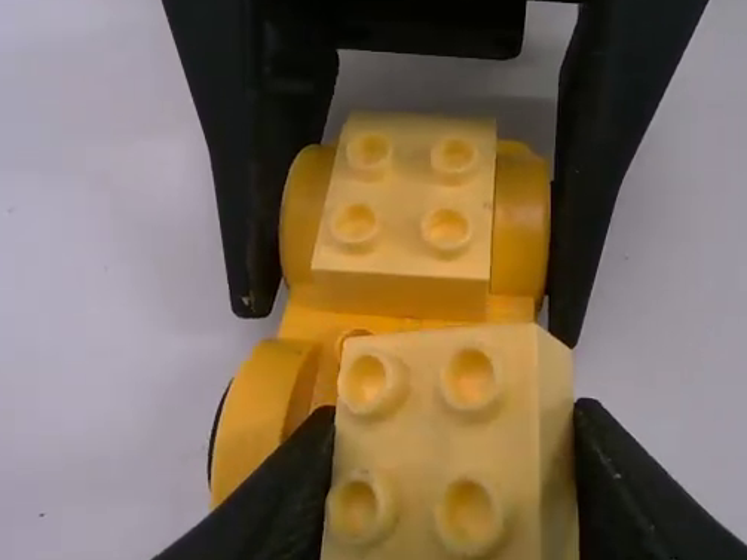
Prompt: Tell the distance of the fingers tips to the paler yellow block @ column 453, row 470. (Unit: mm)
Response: 17

